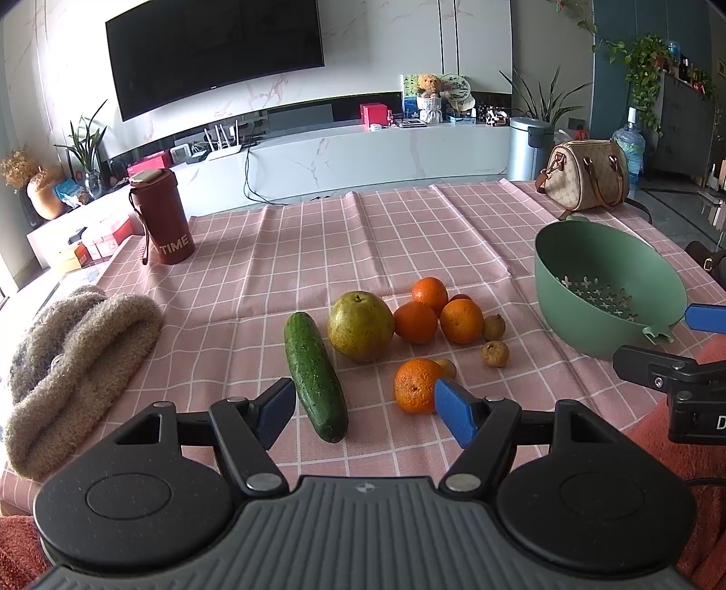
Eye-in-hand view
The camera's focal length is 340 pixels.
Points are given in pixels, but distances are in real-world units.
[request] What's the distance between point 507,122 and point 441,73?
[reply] Best guess: 47 cm.
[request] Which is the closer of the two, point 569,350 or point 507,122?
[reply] The closer one is point 569,350.
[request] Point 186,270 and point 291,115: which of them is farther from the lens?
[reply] I'd go with point 291,115.
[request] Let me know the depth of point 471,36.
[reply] Roughly 143 cm from the viewpoint.
